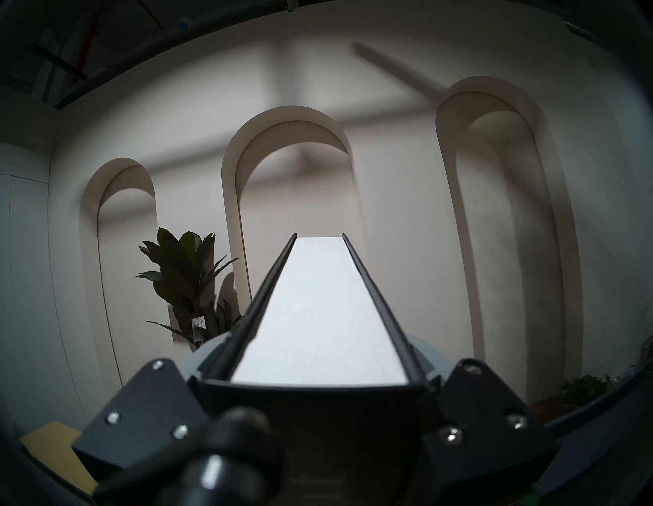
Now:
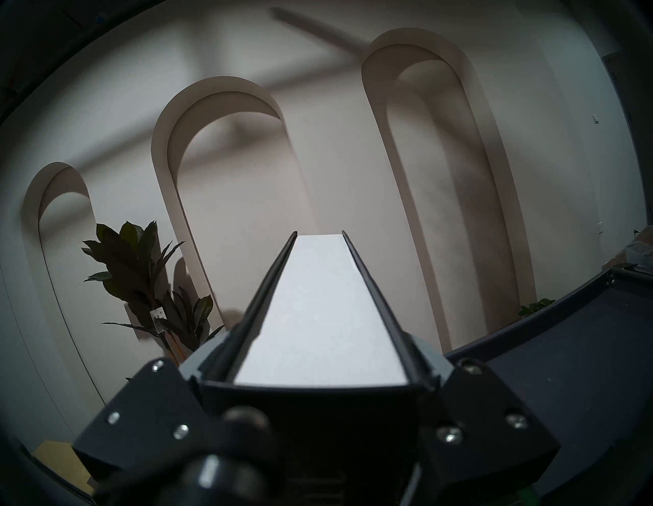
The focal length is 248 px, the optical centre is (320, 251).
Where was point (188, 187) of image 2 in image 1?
[250, 207]
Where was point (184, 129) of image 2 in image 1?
[255, 150]
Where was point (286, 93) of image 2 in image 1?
[357, 129]
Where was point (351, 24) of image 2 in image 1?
[430, 67]
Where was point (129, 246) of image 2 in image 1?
[185, 254]
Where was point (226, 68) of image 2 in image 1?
[302, 98]
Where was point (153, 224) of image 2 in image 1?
[212, 236]
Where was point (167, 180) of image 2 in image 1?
[232, 197]
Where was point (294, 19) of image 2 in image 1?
[375, 57]
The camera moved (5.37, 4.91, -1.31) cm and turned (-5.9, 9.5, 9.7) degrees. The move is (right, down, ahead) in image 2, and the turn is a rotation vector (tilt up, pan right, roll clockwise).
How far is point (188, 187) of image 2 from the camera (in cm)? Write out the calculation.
Match in image 1: (250, 207)
Lens distortion: small
Without the rotation = (250, 207) rotated by (5.9, -9.5, -9.7) degrees = (191, 194)
Shift in y = 194 - 187 = 7 px, too small to triangulate
Depth ≈ 151.8 cm
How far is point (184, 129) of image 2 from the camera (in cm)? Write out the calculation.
Match in image 1: (255, 150)
Lens distortion: too large to triangulate
Depth ≈ 148.0 cm
